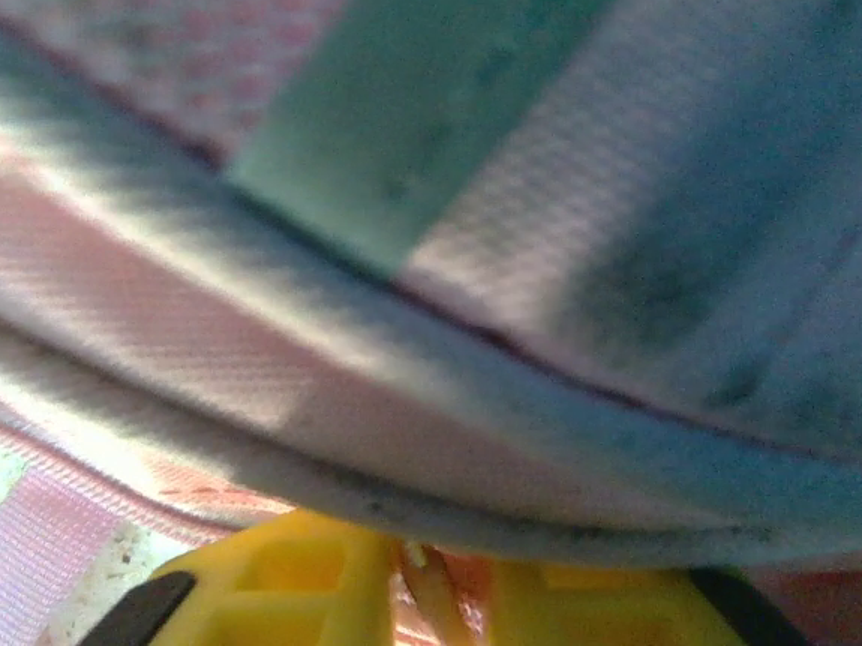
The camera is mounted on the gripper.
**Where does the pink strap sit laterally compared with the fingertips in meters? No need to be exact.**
0.09 meters left

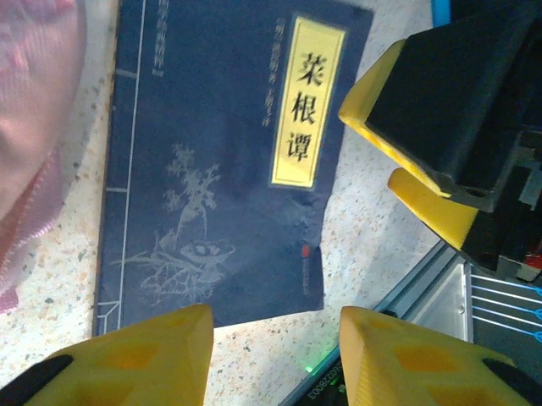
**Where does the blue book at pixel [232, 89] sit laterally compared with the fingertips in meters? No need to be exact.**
0.02 meters left

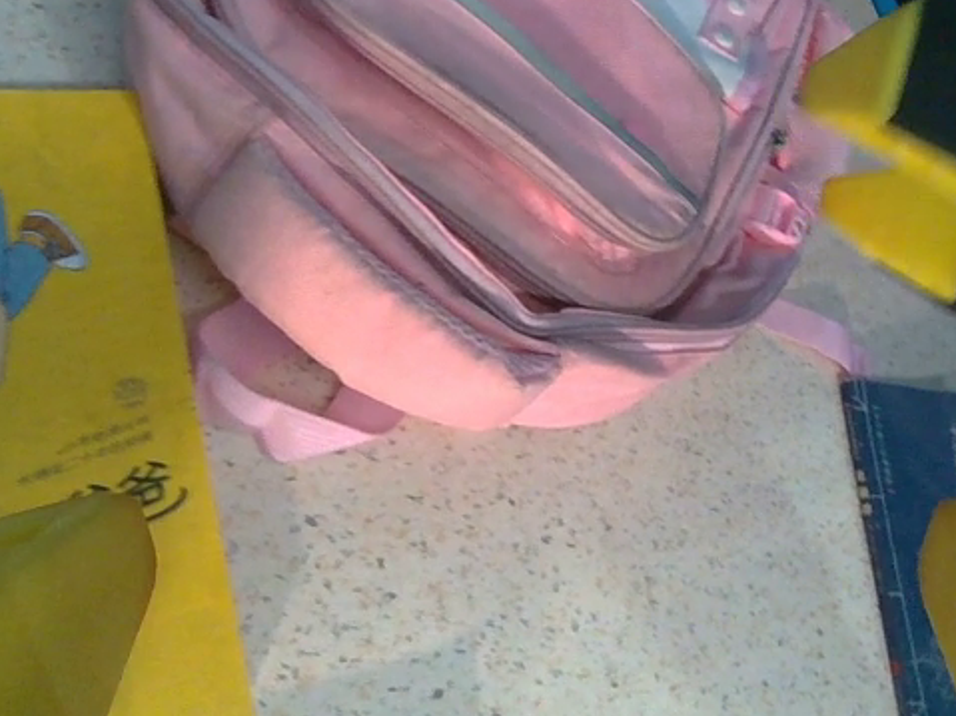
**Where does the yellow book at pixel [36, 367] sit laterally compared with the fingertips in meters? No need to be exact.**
0.15 meters left

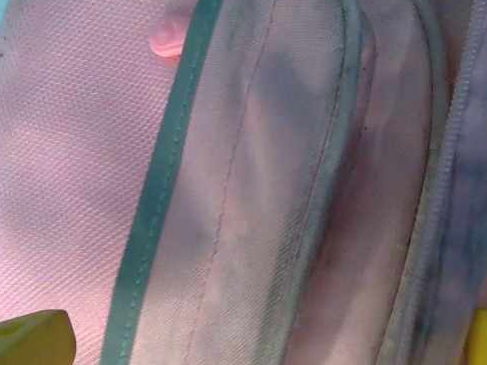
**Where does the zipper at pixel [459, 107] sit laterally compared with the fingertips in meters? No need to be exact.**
0.05 meters right

